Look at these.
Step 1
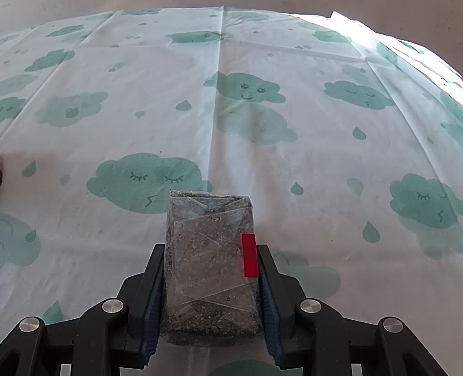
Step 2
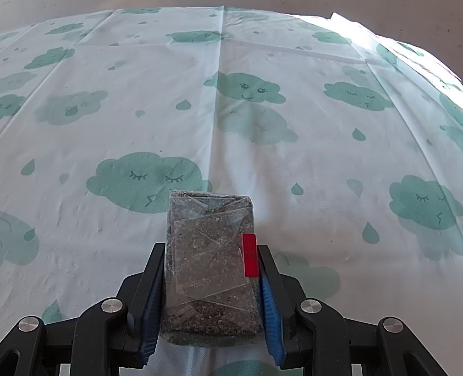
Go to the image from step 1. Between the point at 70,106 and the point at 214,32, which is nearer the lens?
The point at 70,106.
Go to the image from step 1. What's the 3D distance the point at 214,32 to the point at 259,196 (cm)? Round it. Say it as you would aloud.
Twenty-four centimetres.
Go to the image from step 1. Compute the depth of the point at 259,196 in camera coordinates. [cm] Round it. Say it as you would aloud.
Fifteen centimetres.
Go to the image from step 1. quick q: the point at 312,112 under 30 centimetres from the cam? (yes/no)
Yes.
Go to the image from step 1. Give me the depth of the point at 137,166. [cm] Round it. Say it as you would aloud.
Sixteen centimetres.
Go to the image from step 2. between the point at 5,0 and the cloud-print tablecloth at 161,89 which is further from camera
The point at 5,0.
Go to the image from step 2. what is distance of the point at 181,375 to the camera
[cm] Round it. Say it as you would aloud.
Ten centimetres.
